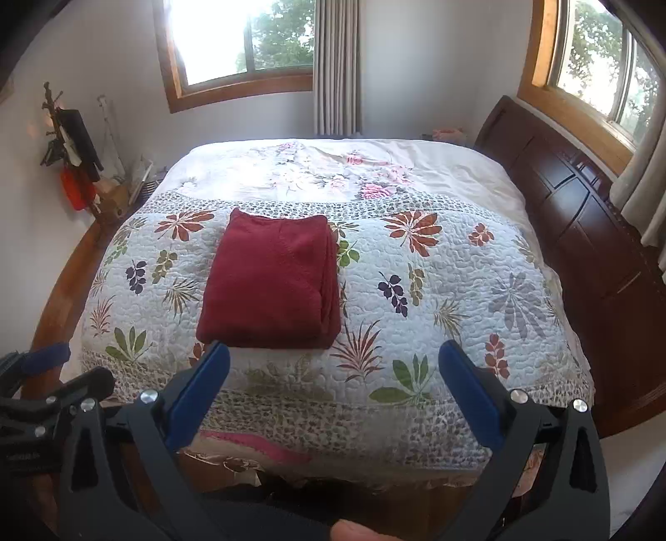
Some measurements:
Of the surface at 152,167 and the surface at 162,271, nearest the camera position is the surface at 162,271.
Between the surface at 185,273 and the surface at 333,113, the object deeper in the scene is the surface at 333,113.
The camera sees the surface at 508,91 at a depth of 96.3 centimeters.
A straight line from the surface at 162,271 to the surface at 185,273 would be 7.0 centimeters long.
